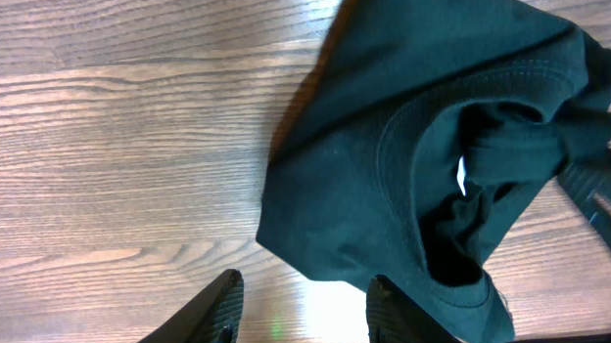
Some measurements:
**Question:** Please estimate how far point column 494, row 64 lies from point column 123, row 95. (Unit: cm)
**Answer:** Approximately 23.7 centimetres.

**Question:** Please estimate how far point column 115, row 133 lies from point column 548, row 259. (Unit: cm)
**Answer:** Approximately 40.9 centimetres.

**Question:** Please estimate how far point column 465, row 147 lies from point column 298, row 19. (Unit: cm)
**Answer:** Approximately 13.6 centimetres.

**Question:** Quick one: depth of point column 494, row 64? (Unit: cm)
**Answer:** Approximately 17.9 centimetres.

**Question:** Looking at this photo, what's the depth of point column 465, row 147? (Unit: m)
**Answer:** Approximately 0.209 metres.

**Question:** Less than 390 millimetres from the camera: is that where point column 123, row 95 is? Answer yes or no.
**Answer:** Yes.

